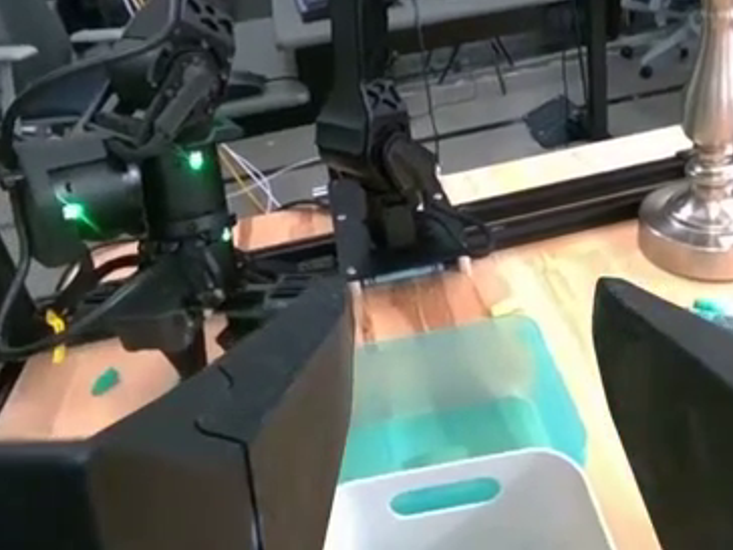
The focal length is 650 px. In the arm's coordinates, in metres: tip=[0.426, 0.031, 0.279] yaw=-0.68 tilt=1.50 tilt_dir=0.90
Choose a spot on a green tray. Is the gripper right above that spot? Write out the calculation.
Green tray: pixel (460, 405)
Spot straight below the gripper: below the image
Error right in the image: about -0.025 m
Error up in the image: about 0.274 m
Image right, in the arm's axes = (cos(yaw), sin(yaw)) = (cos(-0.68), sin(-0.68)) = (0.778, -0.629)
Image up, in the arm's axes = (-sin(yaw), cos(yaw)) = (0.629, 0.778)
Move = error right * image right + error up * image up = -0.025 * (0.778, -0.629) + 0.274 * (0.629, 0.778) = (0.153, 0.229) m
Goal = tip + move = (0.426, 0.031) + (0.153, 0.229) = (0.579, 0.260) m
Distance to move = sqrt(0.153^2 + 0.229^2) = 0.275 m
Lined up (within 0.02 m)? 0.275 >= 0.02, so no
